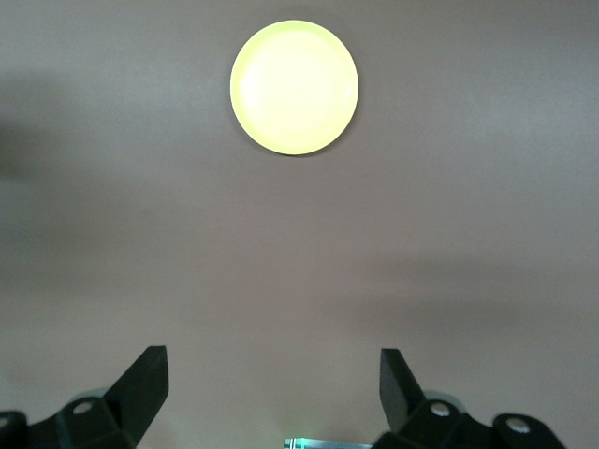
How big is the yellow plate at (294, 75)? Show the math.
Real size ≈ 18.7 cm
Edges: (294, 21), (294, 154)
Size in the image = 154 − 21 = 133 px
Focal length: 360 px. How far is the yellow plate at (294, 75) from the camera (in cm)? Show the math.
Distance = focal length × real size / size in the image = 360 × 18.7 / 133 = 50.6 cm
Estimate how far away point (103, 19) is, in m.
0.525
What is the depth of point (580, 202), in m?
0.559
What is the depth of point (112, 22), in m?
0.526
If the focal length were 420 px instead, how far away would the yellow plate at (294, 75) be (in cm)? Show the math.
Distance = focal length × real size / size in the image = 420 × 18.7 / 133 = 59.1 cm
